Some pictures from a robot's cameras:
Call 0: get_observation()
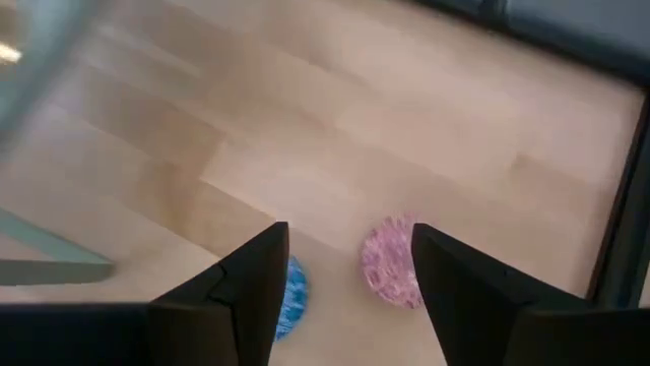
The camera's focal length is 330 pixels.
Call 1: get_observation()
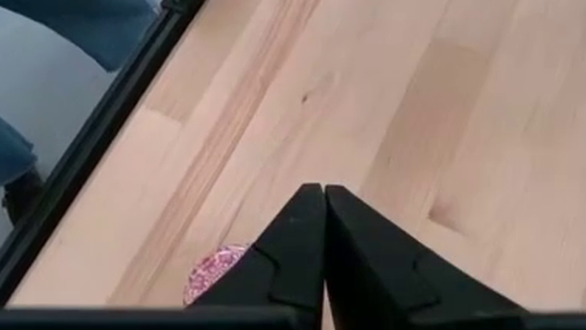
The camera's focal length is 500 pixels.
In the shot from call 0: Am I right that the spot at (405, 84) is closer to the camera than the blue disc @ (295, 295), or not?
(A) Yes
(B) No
(B)
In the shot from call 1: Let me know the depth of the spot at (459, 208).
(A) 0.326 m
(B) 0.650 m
(A)
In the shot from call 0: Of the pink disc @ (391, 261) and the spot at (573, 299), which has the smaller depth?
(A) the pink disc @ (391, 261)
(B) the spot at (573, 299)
(B)
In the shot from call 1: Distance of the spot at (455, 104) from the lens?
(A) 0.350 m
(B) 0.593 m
(A)
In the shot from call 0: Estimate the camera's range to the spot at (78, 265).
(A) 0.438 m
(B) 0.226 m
(B)
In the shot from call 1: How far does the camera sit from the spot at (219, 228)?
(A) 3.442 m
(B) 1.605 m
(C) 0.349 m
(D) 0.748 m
(C)
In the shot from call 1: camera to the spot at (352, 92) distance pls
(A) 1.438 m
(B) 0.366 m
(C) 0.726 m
(B)
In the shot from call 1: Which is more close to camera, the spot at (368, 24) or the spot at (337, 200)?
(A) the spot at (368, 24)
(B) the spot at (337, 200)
(B)
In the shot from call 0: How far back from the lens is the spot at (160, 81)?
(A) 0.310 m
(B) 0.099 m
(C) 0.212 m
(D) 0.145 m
(A)
